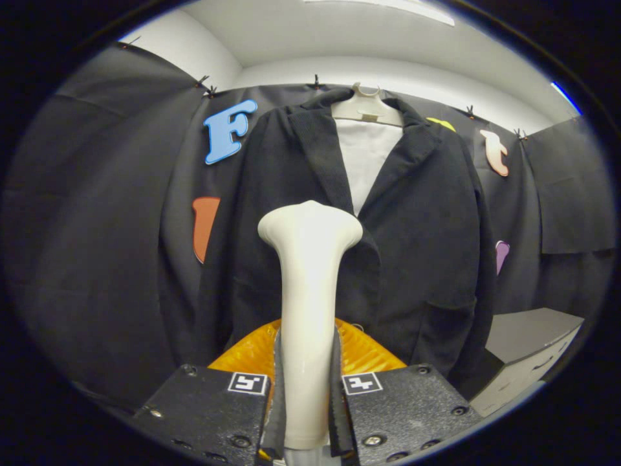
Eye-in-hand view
Please tell me the depth of point (226, 162) as seen from the camera. In cm, please. Round it.

69

Please tell me the depth of point (265, 184) as seen from the camera. In cm, please. Round it.

27

Can you tell if point (416, 123) is closer to the camera than point (173, 191)? Return a boolean.

true

